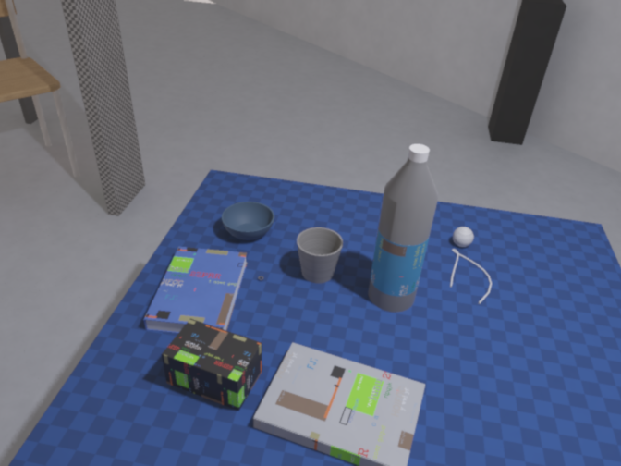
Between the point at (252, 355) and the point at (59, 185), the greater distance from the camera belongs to the point at (59, 185).
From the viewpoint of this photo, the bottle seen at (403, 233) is eighty-six centimetres away.
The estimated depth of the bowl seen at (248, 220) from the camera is one hundred fifteen centimetres.
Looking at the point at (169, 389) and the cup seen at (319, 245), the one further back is the cup seen at (319, 245).
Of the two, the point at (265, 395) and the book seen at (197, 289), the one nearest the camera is the point at (265, 395).
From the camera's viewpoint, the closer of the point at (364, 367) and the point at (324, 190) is the point at (364, 367).
